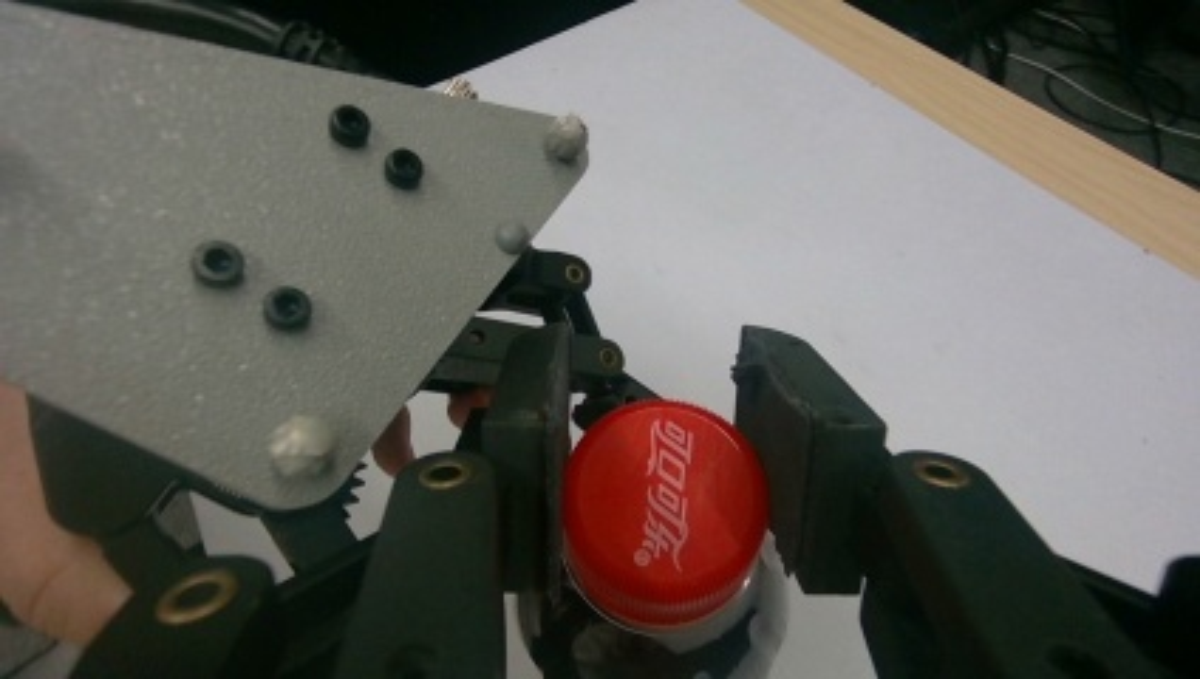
Operator: width of the red cap near [666, 507]? Use a full sentence.
Robot: A grasp on the red cap near [666, 507] requires a jaw opening of about 1.2 inches.
Operator: How far is the red cap near [666, 507] from me, looking through this camera? Use a full sentence.
Robot: Looking through the camera, the red cap near [666, 507] is about 3.6 inches away.
